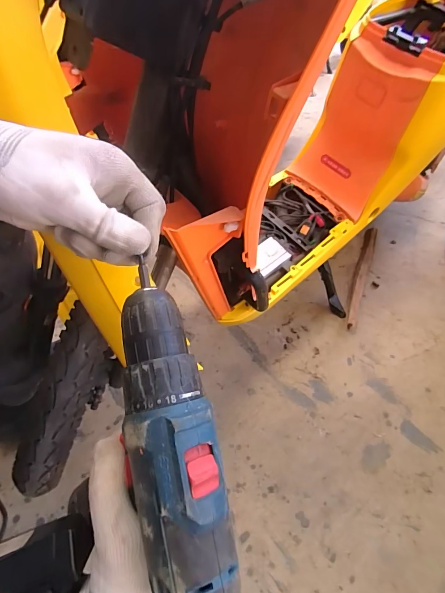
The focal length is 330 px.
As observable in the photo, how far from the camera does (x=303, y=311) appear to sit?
0.96 metres

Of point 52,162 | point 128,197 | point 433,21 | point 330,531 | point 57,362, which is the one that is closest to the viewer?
point 52,162

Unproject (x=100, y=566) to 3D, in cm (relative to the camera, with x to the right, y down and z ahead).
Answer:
(-7.1, 15.7, 19.4)

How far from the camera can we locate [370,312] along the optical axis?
3.146 ft

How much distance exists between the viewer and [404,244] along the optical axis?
3.842 feet

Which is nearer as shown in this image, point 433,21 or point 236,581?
point 236,581

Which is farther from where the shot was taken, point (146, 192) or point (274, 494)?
point (274, 494)

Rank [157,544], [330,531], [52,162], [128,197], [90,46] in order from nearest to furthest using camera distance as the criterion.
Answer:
[157,544], [52,162], [128,197], [90,46], [330,531]

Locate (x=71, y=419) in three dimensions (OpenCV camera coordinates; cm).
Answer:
(-19.4, 15.9, 43.2)

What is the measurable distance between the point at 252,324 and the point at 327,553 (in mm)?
514

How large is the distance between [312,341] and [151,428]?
76.2cm

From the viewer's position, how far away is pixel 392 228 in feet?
4.00

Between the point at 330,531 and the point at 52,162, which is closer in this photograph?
the point at 52,162

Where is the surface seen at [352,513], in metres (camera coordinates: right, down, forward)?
(0.239, 0.399, 0.615)

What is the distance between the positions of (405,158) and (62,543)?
0.87m

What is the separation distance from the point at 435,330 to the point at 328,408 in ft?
1.35

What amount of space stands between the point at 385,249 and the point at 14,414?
115.0 cm

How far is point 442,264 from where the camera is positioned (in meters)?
1.10

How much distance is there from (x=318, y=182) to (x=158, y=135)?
579 millimetres

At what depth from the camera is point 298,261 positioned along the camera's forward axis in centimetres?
73.3

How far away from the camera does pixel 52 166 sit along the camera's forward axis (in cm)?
19.4

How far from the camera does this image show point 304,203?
33.10 inches

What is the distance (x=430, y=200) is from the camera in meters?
1.33
